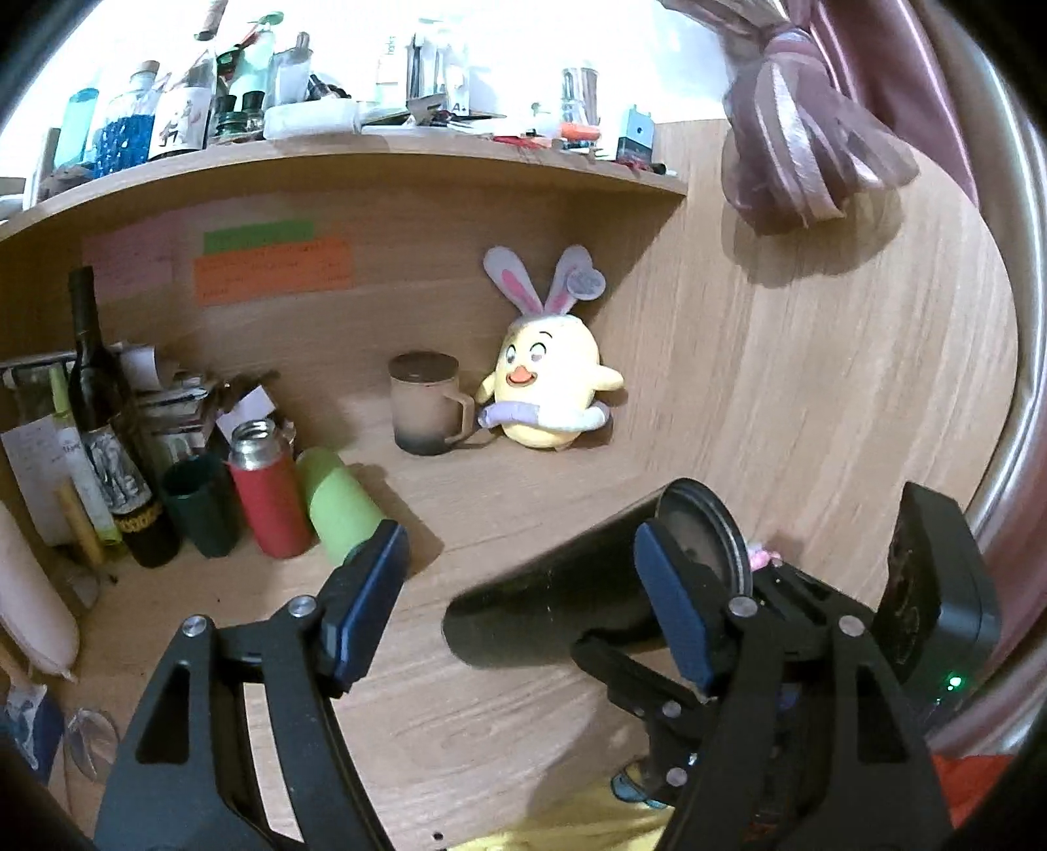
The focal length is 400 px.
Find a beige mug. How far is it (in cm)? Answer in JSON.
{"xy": [434, 415], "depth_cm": 48.5}
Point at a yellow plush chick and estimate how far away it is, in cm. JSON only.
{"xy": [547, 376], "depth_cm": 49.0}
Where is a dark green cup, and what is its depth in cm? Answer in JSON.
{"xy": [209, 530], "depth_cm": 28.4}
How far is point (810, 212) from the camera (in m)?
0.207
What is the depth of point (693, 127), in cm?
32.9
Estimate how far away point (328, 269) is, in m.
0.426
